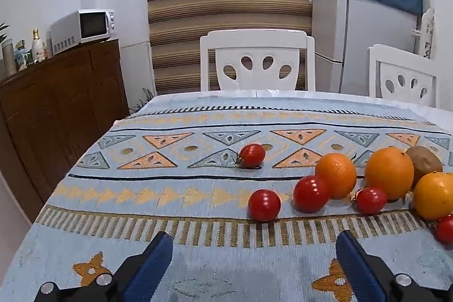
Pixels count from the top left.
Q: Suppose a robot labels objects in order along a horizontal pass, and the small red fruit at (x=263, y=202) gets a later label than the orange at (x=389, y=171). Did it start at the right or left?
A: Right
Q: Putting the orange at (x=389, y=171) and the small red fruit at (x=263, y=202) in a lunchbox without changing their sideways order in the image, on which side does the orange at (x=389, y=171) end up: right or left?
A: Right
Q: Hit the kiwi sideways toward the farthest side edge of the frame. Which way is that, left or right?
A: Left
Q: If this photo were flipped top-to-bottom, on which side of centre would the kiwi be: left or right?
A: Right
